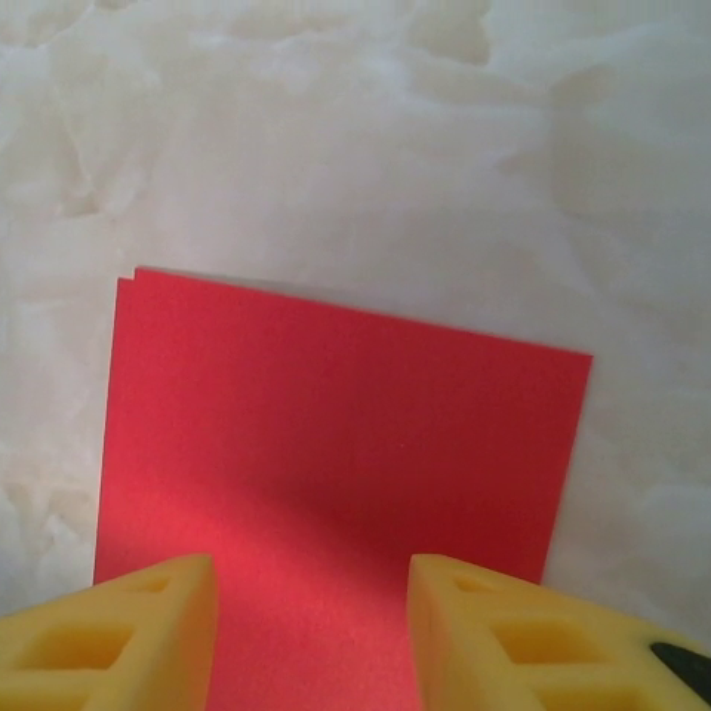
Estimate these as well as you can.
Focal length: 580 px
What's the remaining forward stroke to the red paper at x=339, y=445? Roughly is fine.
Roughly 0.02 m.
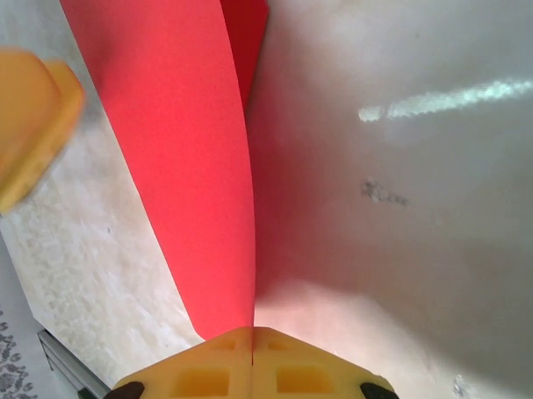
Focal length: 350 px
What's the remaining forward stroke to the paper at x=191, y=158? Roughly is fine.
Roughly 0.05 m.
